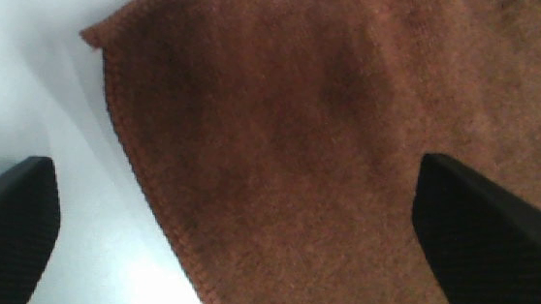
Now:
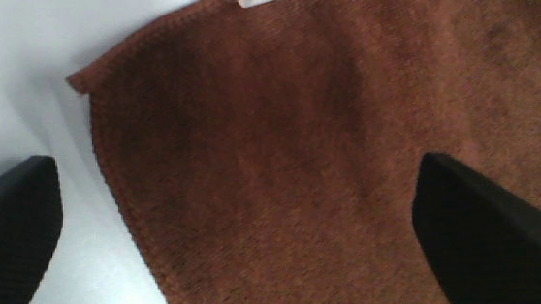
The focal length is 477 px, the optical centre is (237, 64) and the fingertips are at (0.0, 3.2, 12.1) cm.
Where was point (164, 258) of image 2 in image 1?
[177, 219]
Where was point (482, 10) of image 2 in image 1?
out of view
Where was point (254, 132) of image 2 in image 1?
[264, 96]
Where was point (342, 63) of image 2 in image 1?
[353, 29]
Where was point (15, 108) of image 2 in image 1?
[28, 63]
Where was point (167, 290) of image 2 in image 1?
[180, 252]
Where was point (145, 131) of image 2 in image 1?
[157, 91]
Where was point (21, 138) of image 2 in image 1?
[36, 94]
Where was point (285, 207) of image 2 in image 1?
[296, 173]
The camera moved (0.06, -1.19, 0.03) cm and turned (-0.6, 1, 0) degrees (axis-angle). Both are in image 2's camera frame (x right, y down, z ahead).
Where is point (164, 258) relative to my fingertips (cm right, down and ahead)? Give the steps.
In image 1: (177, 219)
Lens distortion: small
With the camera's turn undone = (177, 219) rotated by (0.6, -1, 0) degrees = (169, 214)
Parallax in y = 214 - 258 = -44 px
Pixels from centre = 214 - 64 = 150 px
Depth = (focal length · move down - pixels from centre · move ahead) / parallax = (477 · (-1.19) - 150 · 0.03) / (-44) = (-567.63 - 4.5) / (-44) = -572.13 / (-44) = 13.0 cm
Right of the camera = (x - centre x) · depth / focal length = (164 - 237) · 13.0 / 477 = -2.0 cm
Down from the camera = (y - centre y) · depth / focal length = (258 - 64) · 13.0 / 477 = 5.3 cm
Offset = (right, down, depth) - fingertips = (-2.0, 5.3, 13.0) - (0.0, 3.2, 12.1) = (-2.0, 2.1, 0.9) cm
Between the fingers? no
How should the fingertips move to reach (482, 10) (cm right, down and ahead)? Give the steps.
In image 1: out of view, so can't triangulate
Estimated depth ≈ 16.4 cm
Right of the camera = (x - centre x) · depth / focal length = (482 - 237) · 16.4 / 477 = 8.4 cm
Down from the camera = (y - centre y) · depth / focal length = (10 - 64) · 16.4 / 477 = -1.9 cm
Offset = (right, down, depth) - fingertips = (8.4, -1.9, 16.4) - (0.0, 3.2, 12.1) = (8.4, -5.1, 4.3) cm
Between the fingers? no
